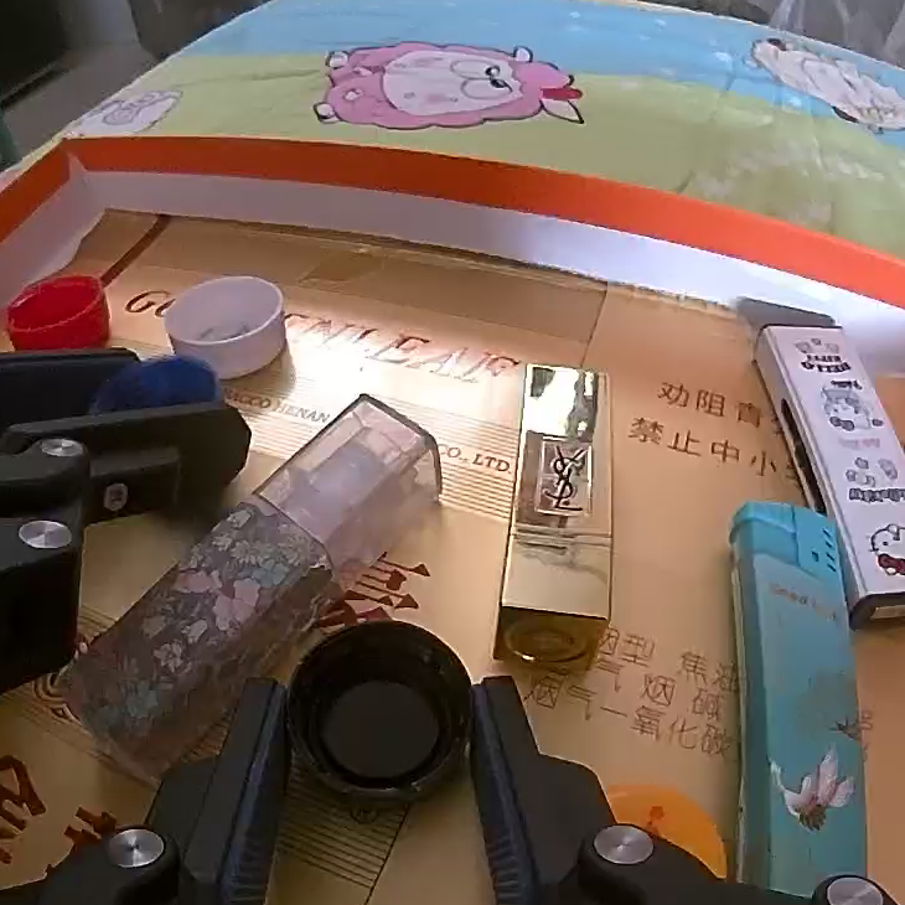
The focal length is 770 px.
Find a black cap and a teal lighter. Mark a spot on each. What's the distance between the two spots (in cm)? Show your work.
Black cap: pixel (382, 722), depth ~ 12.2 cm
Teal lighter: pixel (797, 697), depth ~ 11.1 cm
Gap across the image ~ 6.9 cm
Depth gap = 12.2 - 11.1 = 1.1 cm
Straight-line distance = sqrt(gap across the image**2 + depth gap**2) = sqrt(6.9**2 + 1.1**2) = 7.0 cm
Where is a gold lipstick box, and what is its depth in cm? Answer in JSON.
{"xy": [562, 511], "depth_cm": 12.7}
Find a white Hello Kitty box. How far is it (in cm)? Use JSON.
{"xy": [859, 474], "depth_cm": 13.6}
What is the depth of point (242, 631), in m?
0.123
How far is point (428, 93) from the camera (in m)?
0.289
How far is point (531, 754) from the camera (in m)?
0.096
